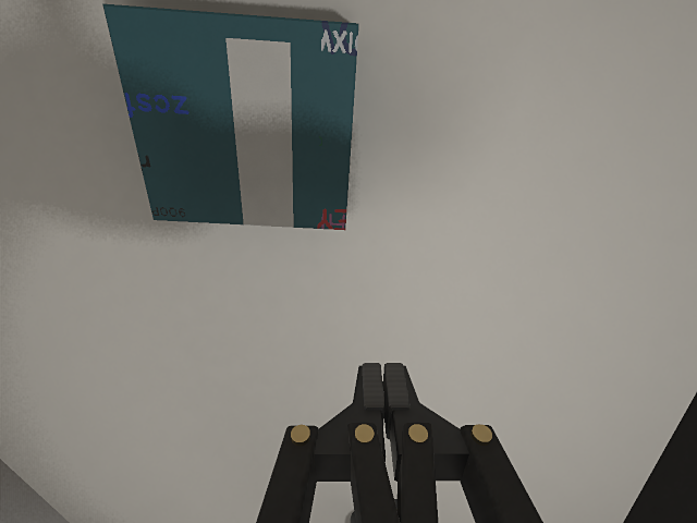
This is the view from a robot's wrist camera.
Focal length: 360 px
1. Can you estimate how far the box located at (239,113) is from point (33,512)?
Approx. 750 mm.
2. Estimate, in the real 3D scene, the distance from point (257,84) to point (180,41).
Approx. 34 mm.
3. Which object, point (257,84) or point (468,274), has more distance to the camera?
Point (468,274).
4. Tell me how far into the scene the box located at (239,113) sits, measured from the camera.
Approx. 162 mm.
5. Please verify whether the lens is less than 600 mm from point (344,238). Reply YES or NO.
YES.
6. Which one is more in the foreground, point (33,512) or point (656,31)?
Point (656,31).
7. distance from point (344,238) to point (300,123)?
Approx. 83 mm.
